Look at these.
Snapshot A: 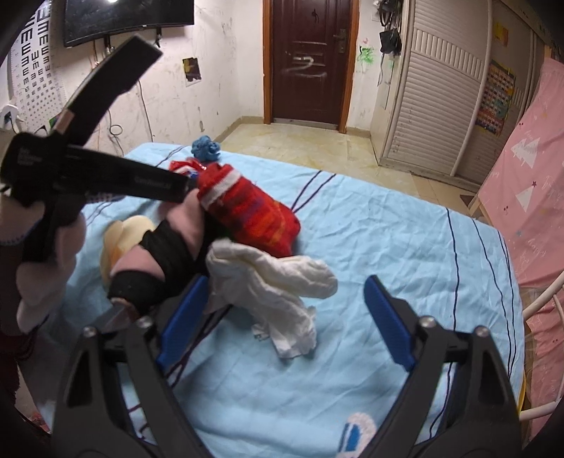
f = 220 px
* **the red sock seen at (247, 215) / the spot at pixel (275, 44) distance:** 235.9 centimeters
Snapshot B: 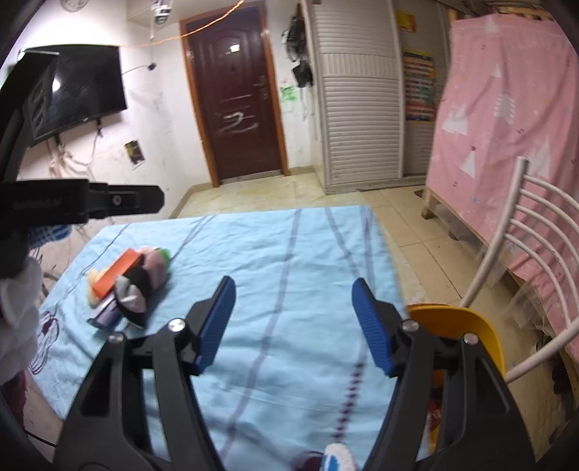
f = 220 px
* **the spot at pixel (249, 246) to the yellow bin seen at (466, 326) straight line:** 37.5 centimeters
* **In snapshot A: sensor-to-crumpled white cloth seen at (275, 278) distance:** 11.3 centimeters
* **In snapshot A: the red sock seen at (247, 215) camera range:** 11.7 centimeters
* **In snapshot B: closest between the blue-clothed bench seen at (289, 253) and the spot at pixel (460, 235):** the blue-clothed bench seen at (289, 253)
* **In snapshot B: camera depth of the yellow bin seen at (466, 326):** 26.2 centimeters
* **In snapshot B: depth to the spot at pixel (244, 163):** 242.8 centimeters
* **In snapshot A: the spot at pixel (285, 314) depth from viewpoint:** 11.3 centimeters
